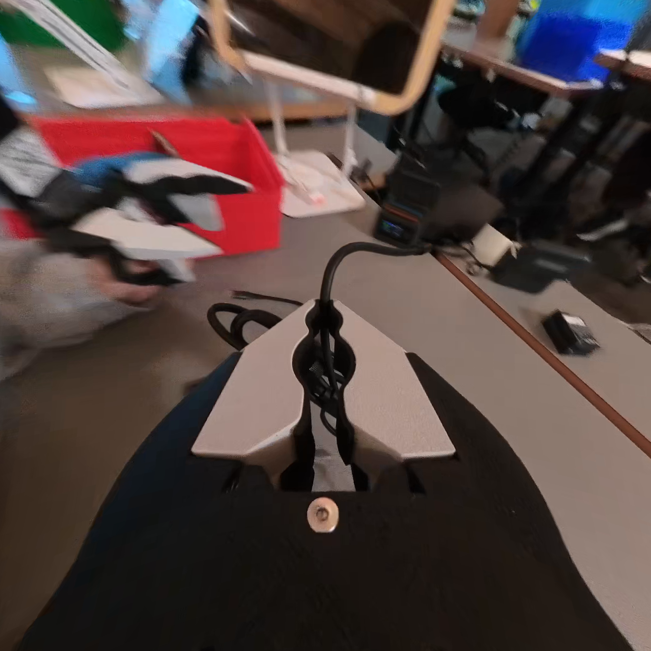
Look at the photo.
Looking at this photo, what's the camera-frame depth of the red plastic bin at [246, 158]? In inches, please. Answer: 18.7 in.
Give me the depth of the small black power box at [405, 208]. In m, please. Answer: 0.435 m.
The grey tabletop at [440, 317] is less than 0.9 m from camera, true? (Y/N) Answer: Y.
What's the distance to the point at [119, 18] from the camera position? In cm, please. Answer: 71.7 cm.
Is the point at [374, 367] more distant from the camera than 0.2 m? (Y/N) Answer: N.
